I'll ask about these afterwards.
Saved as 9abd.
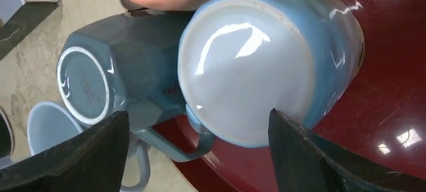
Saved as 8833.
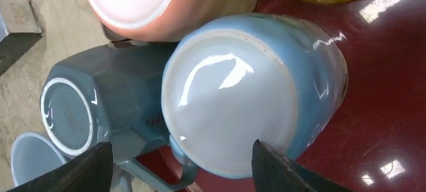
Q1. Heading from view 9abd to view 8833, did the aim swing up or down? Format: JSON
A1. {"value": "up"}

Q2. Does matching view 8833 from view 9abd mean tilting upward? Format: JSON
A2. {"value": "yes"}

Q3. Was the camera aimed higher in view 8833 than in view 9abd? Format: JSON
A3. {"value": "yes"}

